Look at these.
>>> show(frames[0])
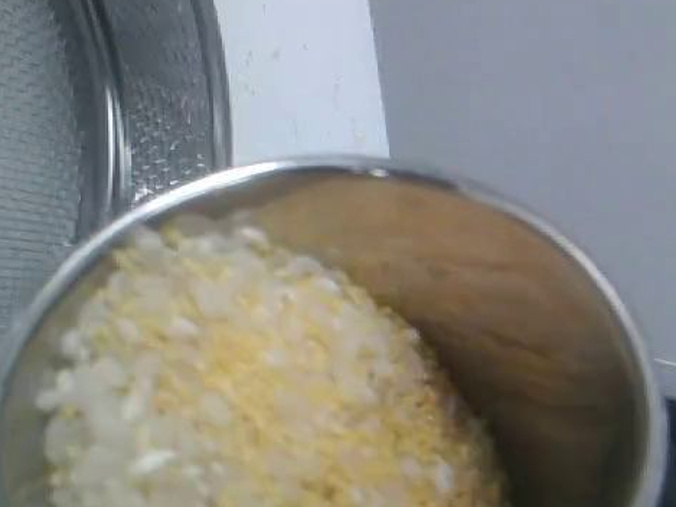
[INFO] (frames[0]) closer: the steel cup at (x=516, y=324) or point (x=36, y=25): steel cup at (x=516, y=324)
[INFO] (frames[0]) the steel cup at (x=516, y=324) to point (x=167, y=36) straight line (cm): 14
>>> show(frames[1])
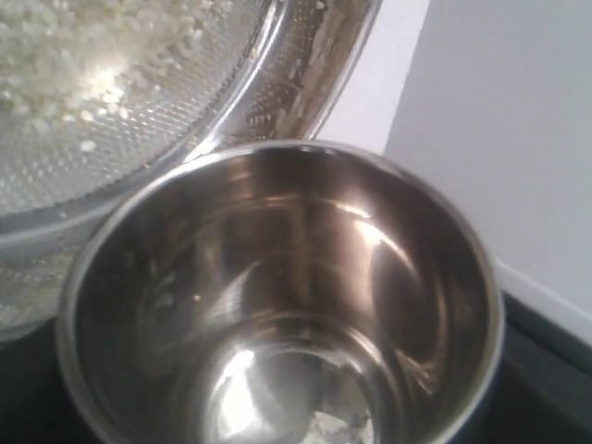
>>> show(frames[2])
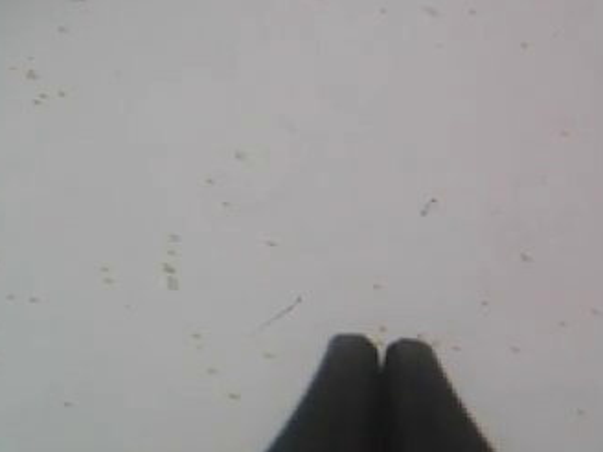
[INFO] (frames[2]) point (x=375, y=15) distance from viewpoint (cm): 34
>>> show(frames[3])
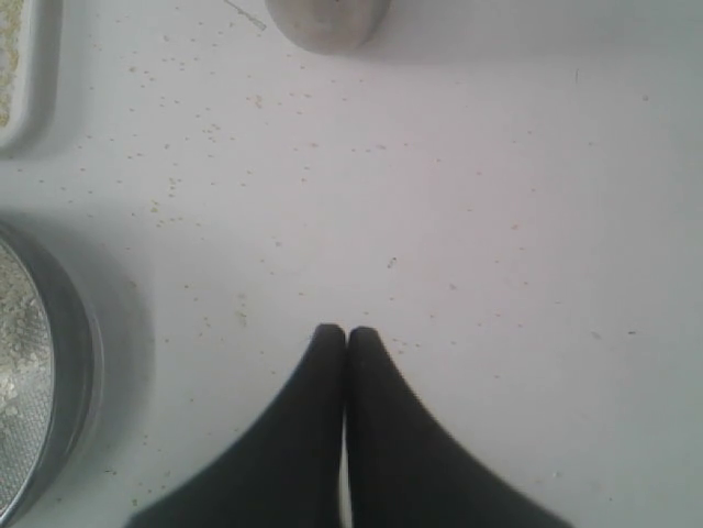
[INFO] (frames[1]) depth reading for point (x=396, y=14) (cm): 32
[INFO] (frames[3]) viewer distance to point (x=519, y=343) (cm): 32
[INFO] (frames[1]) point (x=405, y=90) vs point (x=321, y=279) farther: point (x=405, y=90)
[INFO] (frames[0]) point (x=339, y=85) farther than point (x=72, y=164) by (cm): 13
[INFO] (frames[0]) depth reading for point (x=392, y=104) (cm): 40
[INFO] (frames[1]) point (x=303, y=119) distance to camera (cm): 19
